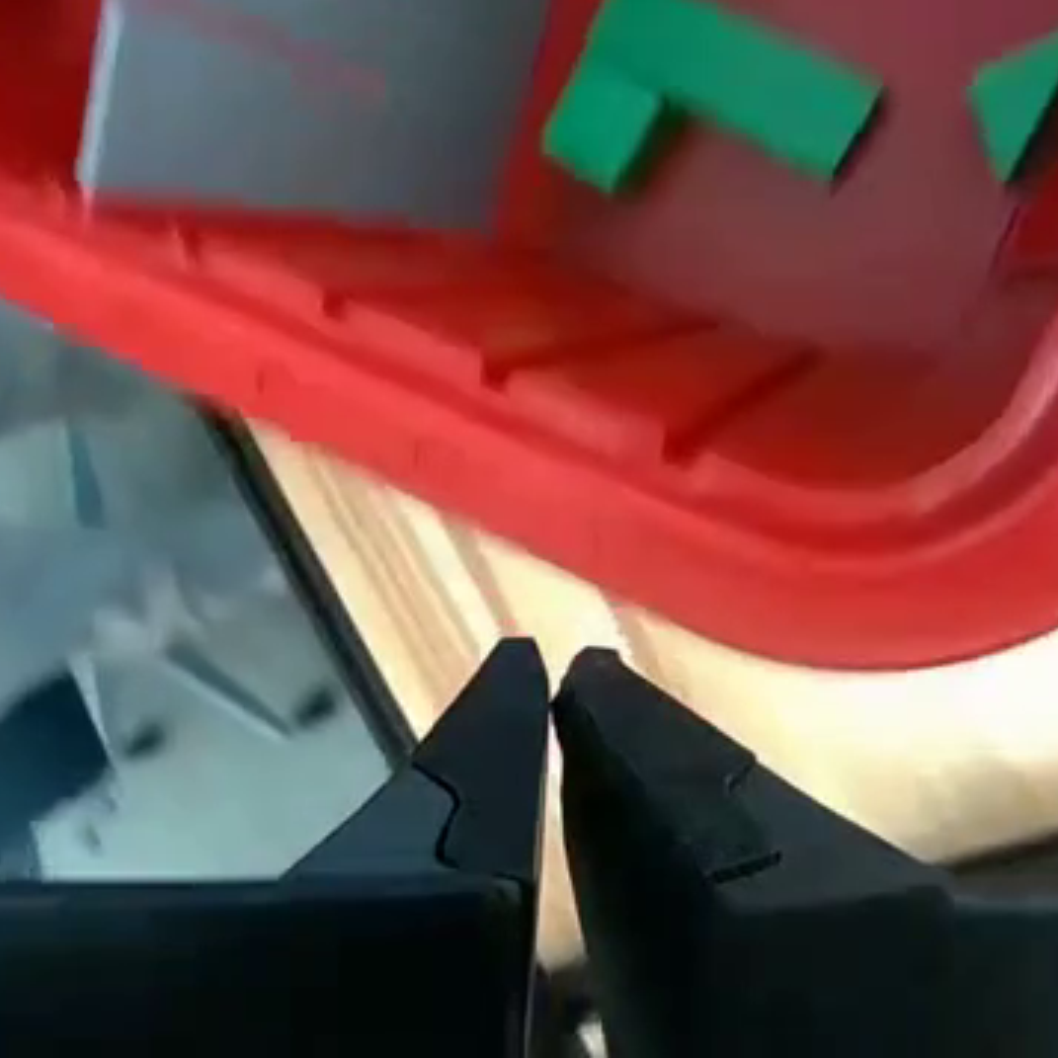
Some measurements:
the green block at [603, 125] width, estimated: 0.030 m.
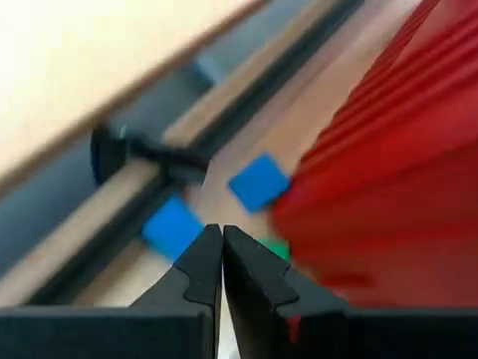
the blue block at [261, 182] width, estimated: 0.039 m.
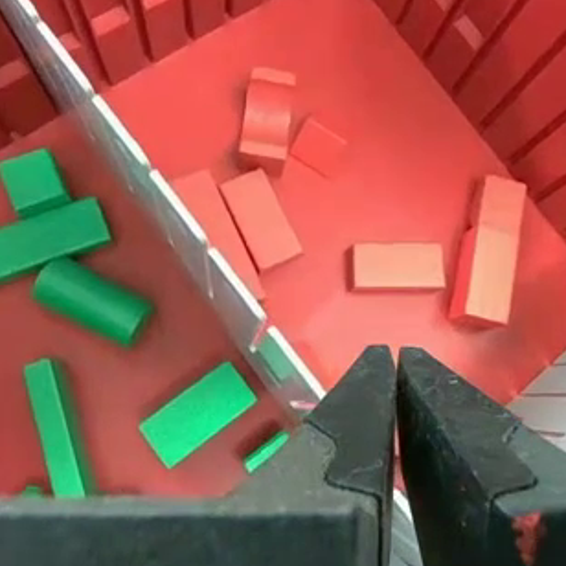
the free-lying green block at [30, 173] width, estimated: 0.030 m.
